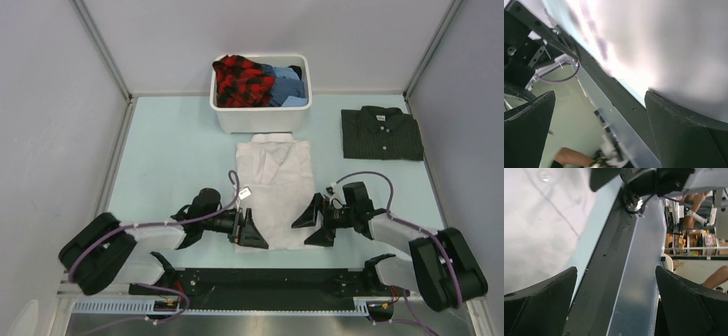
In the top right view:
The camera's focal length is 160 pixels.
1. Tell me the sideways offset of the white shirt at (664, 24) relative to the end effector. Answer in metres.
Looks like 0.041 m right.
